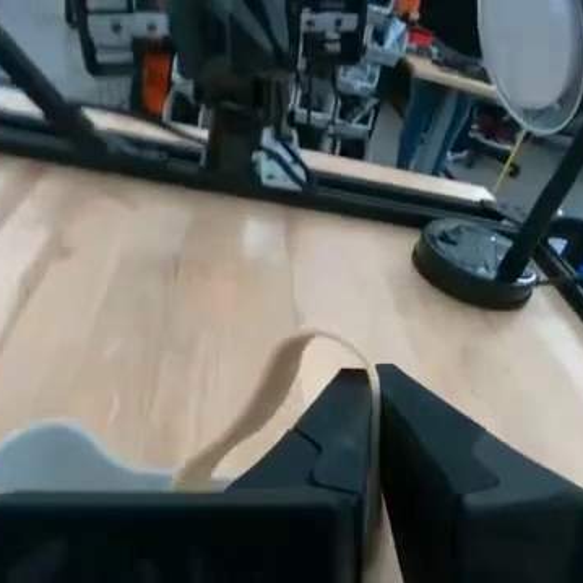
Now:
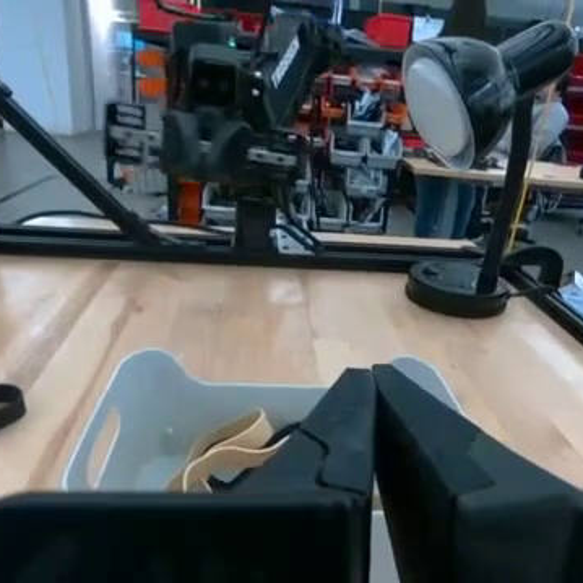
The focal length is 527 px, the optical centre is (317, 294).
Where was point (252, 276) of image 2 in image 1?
[224, 212]
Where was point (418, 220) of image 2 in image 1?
[406, 127]
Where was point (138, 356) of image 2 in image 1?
[23, 439]
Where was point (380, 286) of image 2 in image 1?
[383, 245]
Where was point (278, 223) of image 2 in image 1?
[264, 143]
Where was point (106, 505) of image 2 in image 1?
on the gripper
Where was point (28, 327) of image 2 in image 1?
out of view
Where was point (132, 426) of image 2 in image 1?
hidden
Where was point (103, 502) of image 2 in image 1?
on the gripper
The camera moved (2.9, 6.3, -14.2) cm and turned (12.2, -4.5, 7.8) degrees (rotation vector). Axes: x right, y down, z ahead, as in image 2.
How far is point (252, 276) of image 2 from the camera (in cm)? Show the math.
Same point in image 1: (224, 212)
Lens distortion: small
Without the rotation = (224, 212) rotated by (-12.2, 4.5, -7.8) degrees = (264, 335)
Disparity in y = 335 - 276 = 59 px
Pixels from centre = 335 - 294 = 41 px
Depth = (focal length * move down - pixels from centre * move ahead) / disparity = (527 * 6.3 - 41 * (-14.2)) / 59 = (3320.1 - (-582.2)) / 59 = 3902.3 / 59 = 66.1 cm
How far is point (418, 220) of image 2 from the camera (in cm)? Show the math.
Same point in image 1: (406, 127)
Lens distortion: small
Without the rotation = (406, 127) rotated by (-12.2, 4.5, -7.8) degrees = (429, 230)
Disparity in x = 429 - 418 = 11 px
Pixels from centre = 429 - 317 = 112 px
Depth = (focal length * move right - pixels from centre * move ahead) / disparity = (527 * 2.9 - 112 * (-14.2)) / 11 = (1528.3 - (-1590.4)) / 11 = 3118.7 / 11 = 283.5 cm
